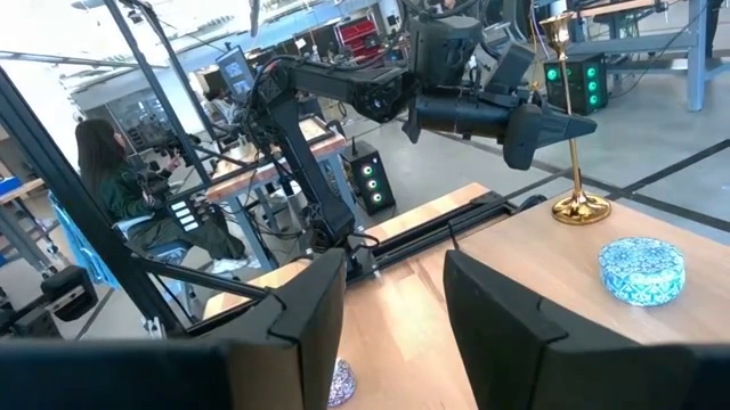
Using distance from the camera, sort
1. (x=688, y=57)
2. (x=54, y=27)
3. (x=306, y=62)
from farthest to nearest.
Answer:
(x=54, y=27), (x=688, y=57), (x=306, y=62)

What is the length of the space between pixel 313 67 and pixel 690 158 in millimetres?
2583

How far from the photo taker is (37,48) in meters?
3.941

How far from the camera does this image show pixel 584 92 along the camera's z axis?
3200 millimetres

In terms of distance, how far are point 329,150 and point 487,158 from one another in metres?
1.795

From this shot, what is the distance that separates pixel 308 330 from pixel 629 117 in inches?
143.70

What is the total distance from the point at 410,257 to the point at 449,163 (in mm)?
2769

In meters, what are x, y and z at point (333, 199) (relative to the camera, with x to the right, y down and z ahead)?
(-0.058, -0.006, 0.726)

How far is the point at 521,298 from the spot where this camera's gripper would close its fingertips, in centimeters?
4.1

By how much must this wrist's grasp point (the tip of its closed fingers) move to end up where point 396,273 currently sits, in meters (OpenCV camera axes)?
(0.056, 0.125, 0.639)

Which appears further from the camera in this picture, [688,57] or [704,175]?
[688,57]

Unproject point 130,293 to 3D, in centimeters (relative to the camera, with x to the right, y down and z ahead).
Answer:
(-42.1, 16.4, 66.6)

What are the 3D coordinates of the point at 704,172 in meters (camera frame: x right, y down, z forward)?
(1.878, -0.166, 2.025)

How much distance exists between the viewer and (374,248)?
0.810 metres

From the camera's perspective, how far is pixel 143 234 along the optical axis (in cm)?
205.4

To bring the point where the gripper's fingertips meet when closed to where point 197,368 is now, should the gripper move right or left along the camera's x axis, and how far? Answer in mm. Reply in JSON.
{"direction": "left", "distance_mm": 26}

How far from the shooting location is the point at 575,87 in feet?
10.706

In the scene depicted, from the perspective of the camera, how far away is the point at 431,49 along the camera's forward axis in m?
0.409

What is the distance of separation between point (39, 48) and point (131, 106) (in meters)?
1.065

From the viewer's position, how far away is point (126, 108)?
410.7 centimetres

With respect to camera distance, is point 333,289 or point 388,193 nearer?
point 333,289

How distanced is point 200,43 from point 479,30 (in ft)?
15.000

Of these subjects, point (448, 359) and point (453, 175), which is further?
point (453, 175)

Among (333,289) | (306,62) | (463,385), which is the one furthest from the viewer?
(306,62)

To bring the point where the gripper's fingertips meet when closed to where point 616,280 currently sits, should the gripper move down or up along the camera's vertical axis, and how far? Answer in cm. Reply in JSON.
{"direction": "down", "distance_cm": 5.2}

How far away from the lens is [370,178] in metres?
2.904

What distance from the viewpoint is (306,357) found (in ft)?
0.209
